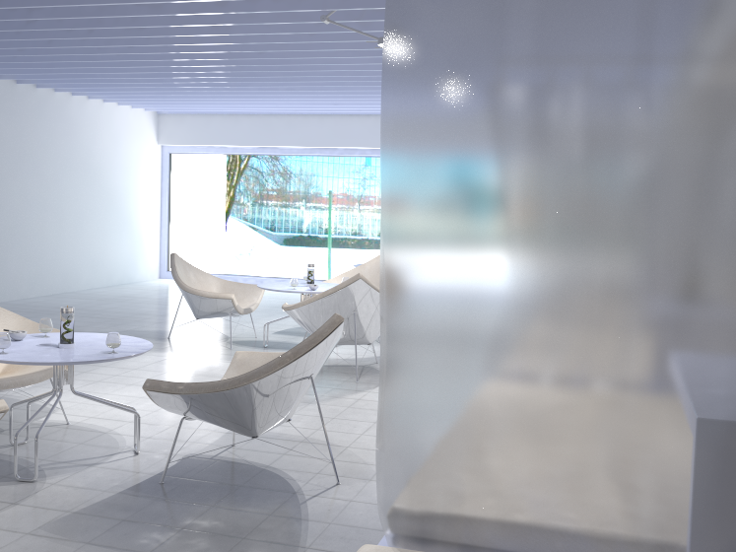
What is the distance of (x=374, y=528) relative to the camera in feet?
11.1

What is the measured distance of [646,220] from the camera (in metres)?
2.10

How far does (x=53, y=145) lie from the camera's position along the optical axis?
10.5 meters

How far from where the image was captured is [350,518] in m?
3.47

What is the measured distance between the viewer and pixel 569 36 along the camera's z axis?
7.01 feet

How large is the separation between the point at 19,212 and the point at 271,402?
24.0ft

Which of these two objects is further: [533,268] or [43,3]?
[43,3]

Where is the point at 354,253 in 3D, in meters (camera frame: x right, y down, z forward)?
(-0.22, -0.36, 14.02)

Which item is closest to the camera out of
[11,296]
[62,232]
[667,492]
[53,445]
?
[667,492]

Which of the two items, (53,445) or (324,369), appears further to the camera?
(324,369)

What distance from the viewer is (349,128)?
39.5 feet

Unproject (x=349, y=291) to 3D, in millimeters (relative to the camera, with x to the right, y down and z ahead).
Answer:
(-130, 105, 6068)

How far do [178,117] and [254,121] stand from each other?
120 cm

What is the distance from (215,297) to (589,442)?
17.2ft

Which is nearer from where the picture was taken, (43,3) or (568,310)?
(568,310)

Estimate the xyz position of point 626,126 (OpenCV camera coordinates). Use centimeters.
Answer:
(62, -36, 209)

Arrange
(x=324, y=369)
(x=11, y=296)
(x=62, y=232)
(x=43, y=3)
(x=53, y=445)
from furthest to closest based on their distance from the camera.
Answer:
(x=62, y=232), (x=11, y=296), (x=324, y=369), (x=43, y=3), (x=53, y=445)

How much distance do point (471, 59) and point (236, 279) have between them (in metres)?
10.9

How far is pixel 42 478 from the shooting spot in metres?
3.82

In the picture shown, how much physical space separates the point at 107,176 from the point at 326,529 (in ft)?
30.4

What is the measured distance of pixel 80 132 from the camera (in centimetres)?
1100

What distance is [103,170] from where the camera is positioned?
1157 cm

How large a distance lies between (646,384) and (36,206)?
30.8 feet
